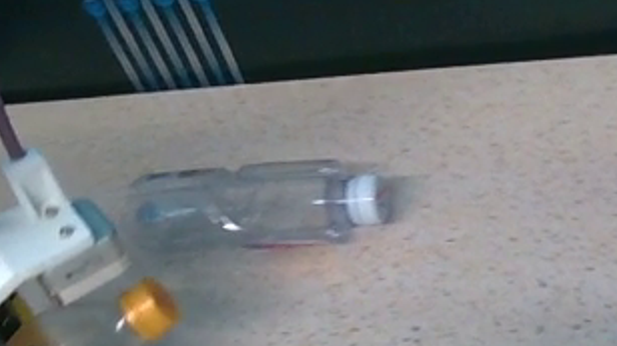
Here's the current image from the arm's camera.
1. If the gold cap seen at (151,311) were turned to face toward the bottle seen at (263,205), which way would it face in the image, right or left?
right
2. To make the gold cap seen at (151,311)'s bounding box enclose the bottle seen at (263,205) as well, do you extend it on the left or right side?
right
